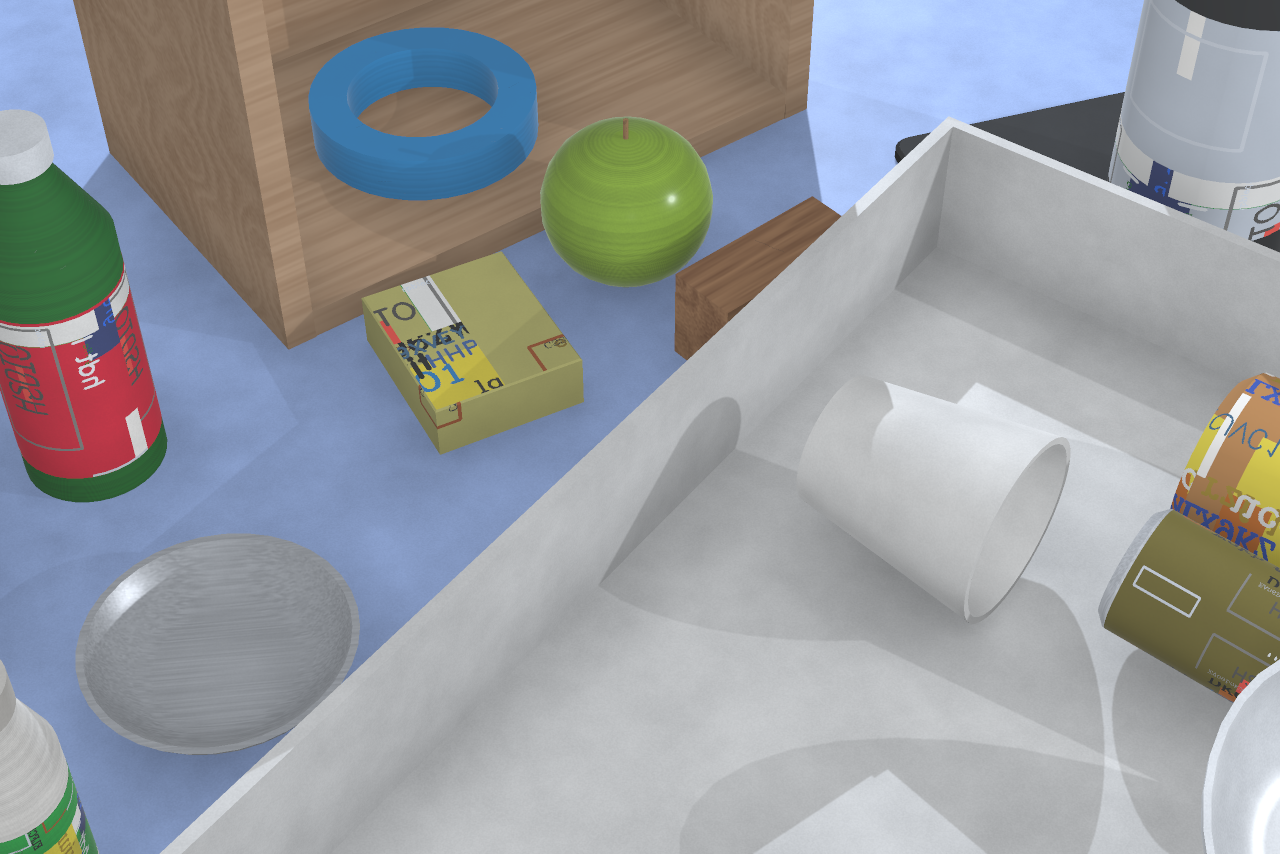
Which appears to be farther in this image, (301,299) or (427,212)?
(427,212)

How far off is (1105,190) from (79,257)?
17.34 inches

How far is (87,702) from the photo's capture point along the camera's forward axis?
0.746 metres

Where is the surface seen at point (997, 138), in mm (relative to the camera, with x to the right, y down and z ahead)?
(164, -132, 904)

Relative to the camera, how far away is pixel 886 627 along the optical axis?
0.794m

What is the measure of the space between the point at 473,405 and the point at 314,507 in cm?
8.1

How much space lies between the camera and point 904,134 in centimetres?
103.0

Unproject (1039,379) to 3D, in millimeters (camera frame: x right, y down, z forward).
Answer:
(181, -22, 895)

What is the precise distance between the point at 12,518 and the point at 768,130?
0.432 metres

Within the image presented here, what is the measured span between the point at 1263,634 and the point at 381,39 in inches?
21.55

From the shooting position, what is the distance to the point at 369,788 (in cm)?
72.3

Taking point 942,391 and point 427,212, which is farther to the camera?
point 427,212

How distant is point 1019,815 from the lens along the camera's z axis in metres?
0.731

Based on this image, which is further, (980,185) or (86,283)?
(980,185)

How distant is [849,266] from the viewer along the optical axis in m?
0.881

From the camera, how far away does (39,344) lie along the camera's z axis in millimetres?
782

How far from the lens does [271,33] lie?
3.410ft
